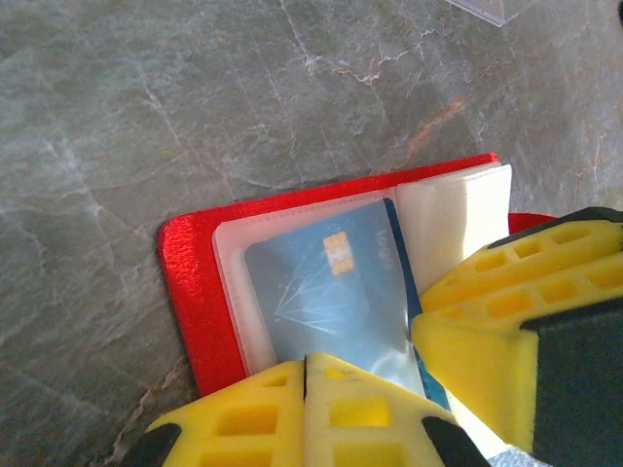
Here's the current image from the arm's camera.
Along the viewing direction, how far away is point (x=499, y=301)? about 10.3cm
I want to know how far point (x=366, y=76) is from the camera. about 13.0cm
How far does point (x=159, y=242) lie from the point of view of this shot? about 8.2cm
Distance of point (x=335, y=386) relative to point (x=96, y=401)? about 4.6cm
please estimate depth for point (x=341, y=389) about 7.3cm
How far is point (x=391, y=50) from me, looking through this camera? about 14.1cm
Can you measure point (x=366, y=76) to point (x=391, y=50)? about 2.1cm
